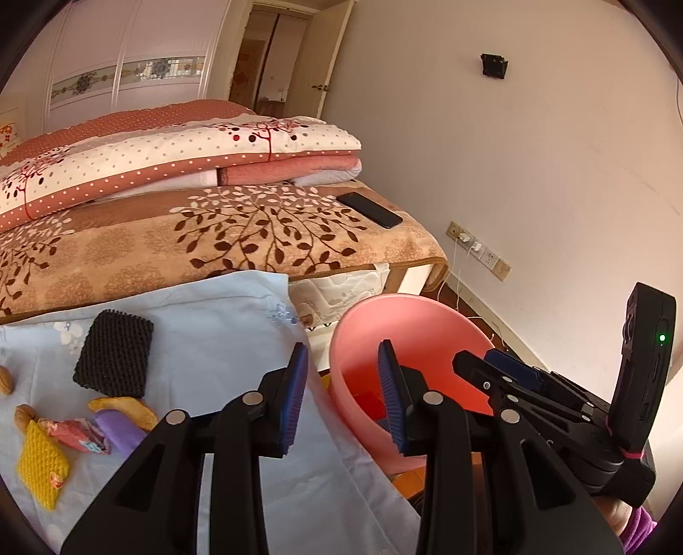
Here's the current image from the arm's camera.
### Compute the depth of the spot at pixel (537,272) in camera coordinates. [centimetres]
99.2 centimetres.

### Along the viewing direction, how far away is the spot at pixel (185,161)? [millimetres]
418 millimetres.

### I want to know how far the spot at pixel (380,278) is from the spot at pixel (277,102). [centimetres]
336.0 centimetres.

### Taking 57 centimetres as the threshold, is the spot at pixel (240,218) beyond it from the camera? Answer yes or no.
No.

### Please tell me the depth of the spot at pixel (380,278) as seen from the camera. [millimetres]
581 millimetres.

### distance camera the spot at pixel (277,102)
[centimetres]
279.8 centimetres.

